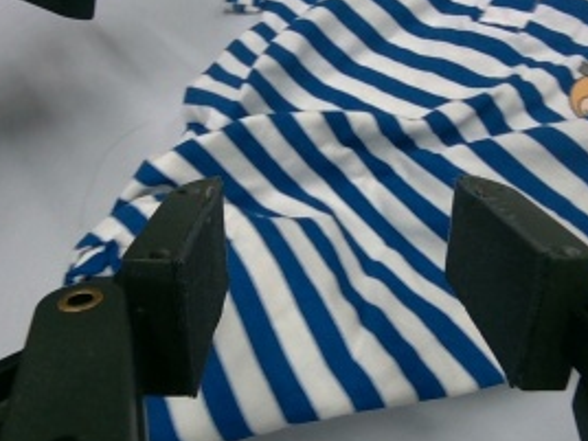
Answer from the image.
Depth reading at point <128, 336>, in centimeters? Reply in plain English.
The distance between the lens and point <128, 336> is 6 centimetres.
How far does point <551, 170> lie from the point of view of this shot, in centimeters? Reply in plain English.
The camera sees point <551, 170> at a depth of 19 centimetres.
Which has the lower depth value, point <194, 121> or point <569, 439>? Reply in plain English.
Between point <194, 121> and point <569, 439>, the one more in the foreground is point <569, 439>.
What distance separates point <128, 336> from point <479, 249>, in centimeters? Reply in plain English.
The Euclidean distance from point <128, 336> to point <479, 249> measures 6 centimetres.
How far from the camera would you say point <479, 249> is, in centimeters? Reply in plain English.
Judging by eye, point <479, 249> is 9 centimetres from the camera.
